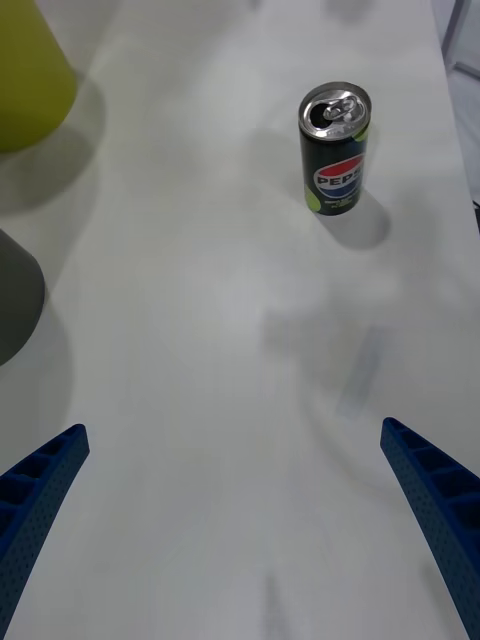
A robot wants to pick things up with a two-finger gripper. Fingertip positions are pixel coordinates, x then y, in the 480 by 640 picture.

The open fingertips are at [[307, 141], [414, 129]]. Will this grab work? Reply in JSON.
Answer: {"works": false, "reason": "finger_hits_object"}

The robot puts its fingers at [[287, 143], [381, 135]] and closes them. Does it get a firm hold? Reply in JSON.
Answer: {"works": true}

